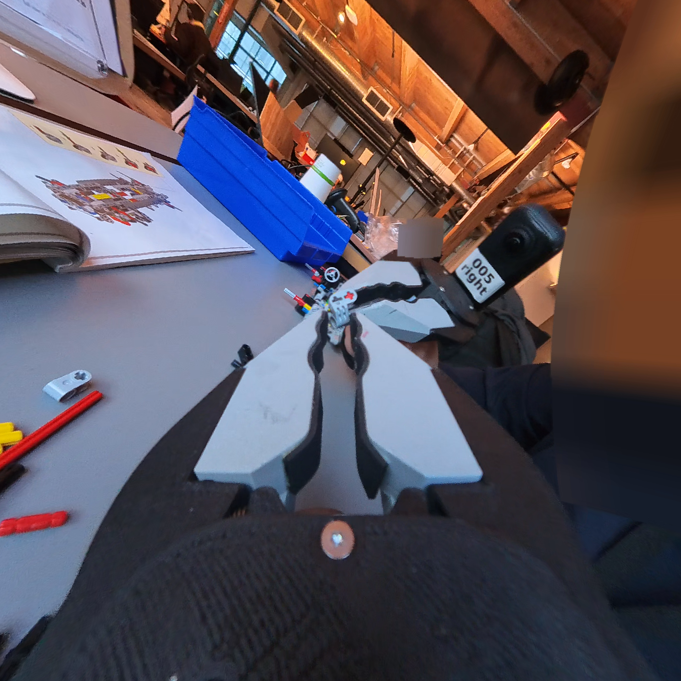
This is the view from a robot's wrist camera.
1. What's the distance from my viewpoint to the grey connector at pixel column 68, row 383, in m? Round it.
~0.13 m
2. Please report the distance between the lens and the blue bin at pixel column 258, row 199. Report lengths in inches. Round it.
~18 in
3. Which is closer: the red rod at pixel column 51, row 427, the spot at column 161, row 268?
The red rod at pixel column 51, row 427
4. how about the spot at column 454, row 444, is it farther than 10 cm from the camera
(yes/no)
No
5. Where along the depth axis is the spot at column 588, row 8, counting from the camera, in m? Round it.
~2.67 m
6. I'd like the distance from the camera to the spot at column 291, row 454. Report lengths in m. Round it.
~0.07 m
